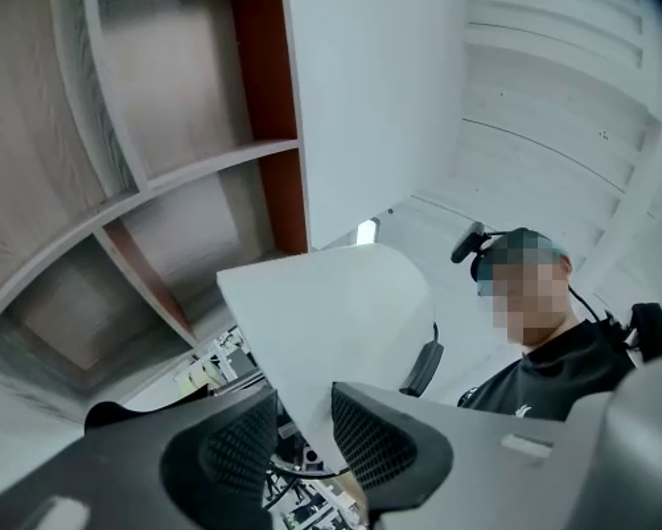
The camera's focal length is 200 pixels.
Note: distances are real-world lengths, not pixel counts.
Measure the straight-line distance from the spot at column 447, row 291 to the spot at column 323, row 118. A rough figure will do. Write numbers in words.
two hundred six centimetres
Is distance camera to the spot at column 165, row 339 smaller than 70 centimetres?
yep
nearer the camera? the spot at column 471, row 372 or the spot at column 477, row 184
the spot at column 477, row 184
